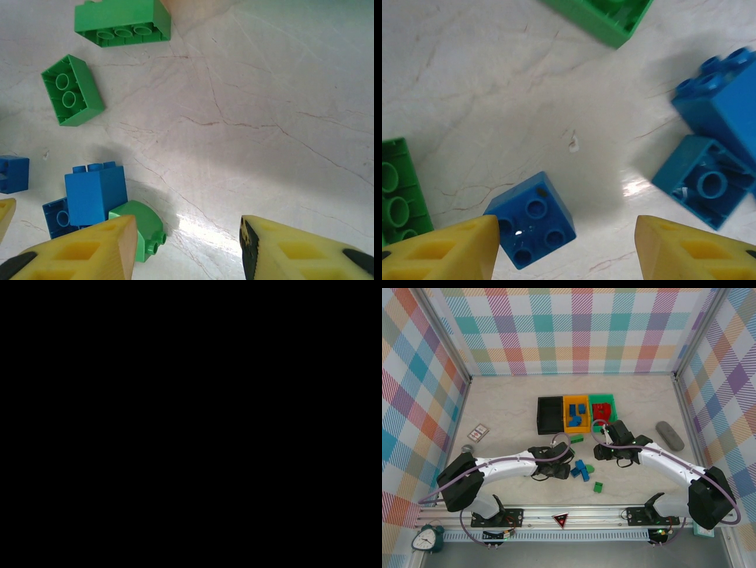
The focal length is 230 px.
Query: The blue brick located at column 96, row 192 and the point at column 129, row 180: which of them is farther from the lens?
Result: The point at column 129, row 180 is the more distant one.
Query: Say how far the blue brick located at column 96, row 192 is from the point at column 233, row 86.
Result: Around 12.3 cm, point to point.
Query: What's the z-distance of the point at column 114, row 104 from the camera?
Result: 19.3 cm, roughly.
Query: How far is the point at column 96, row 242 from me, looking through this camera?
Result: It's roughly 6.9 cm from the lens.
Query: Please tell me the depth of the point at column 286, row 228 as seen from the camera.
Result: 7.6 cm.
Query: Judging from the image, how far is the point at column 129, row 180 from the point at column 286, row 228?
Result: That's roughly 13.9 cm.
